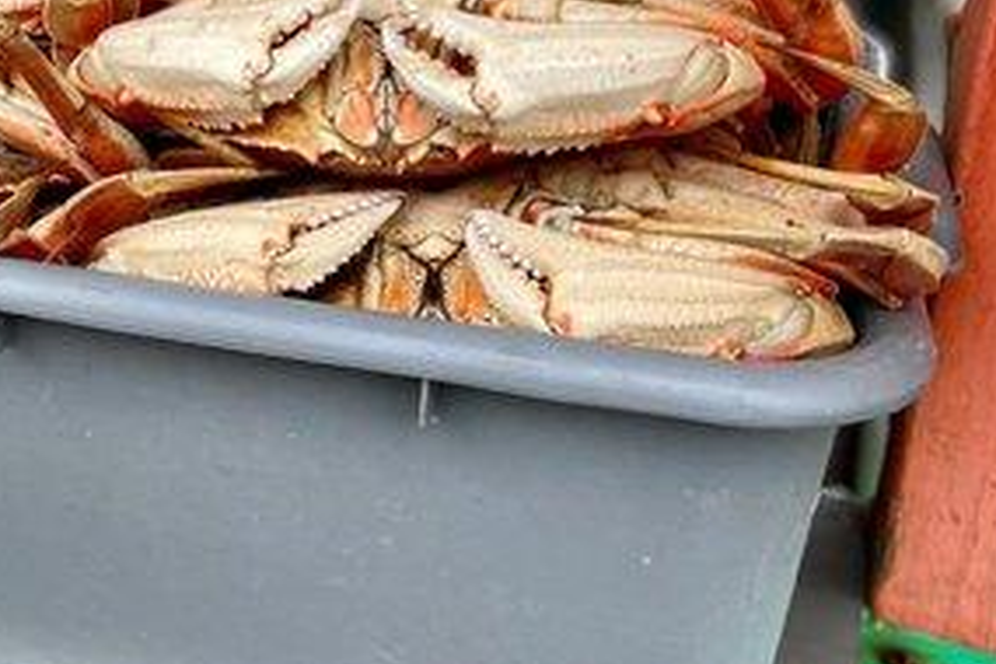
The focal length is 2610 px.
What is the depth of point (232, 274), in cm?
84.9
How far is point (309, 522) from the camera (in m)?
0.84
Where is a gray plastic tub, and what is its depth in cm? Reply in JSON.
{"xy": [166, 484], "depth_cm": 85.7}
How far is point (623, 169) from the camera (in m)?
0.89
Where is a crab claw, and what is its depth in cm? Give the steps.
Location: (655, 291)
Endpoints: (470, 260), (850, 326)
Size in the image = √((850 - 470)² + (326 - 260)²) = 386 px
Physical size ≈ 12.2 cm
Depth = focal length × physical size / size in the image = 2610 × 12.2 / 386 = 82.5 cm
